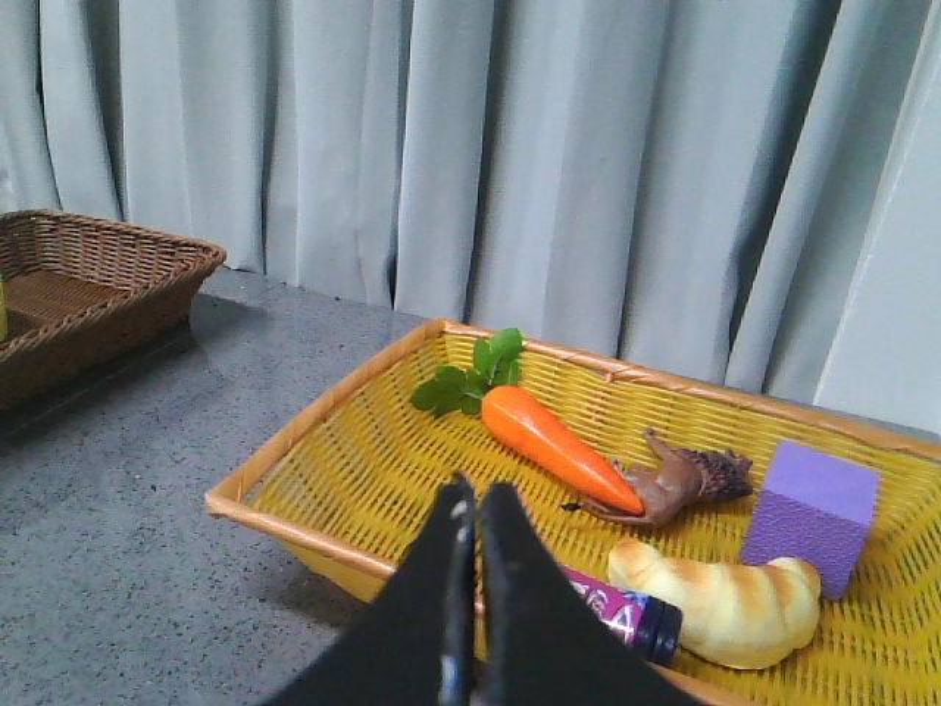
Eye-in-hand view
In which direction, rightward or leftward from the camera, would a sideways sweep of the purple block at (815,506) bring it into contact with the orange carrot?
leftward
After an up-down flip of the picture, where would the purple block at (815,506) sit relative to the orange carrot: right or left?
right
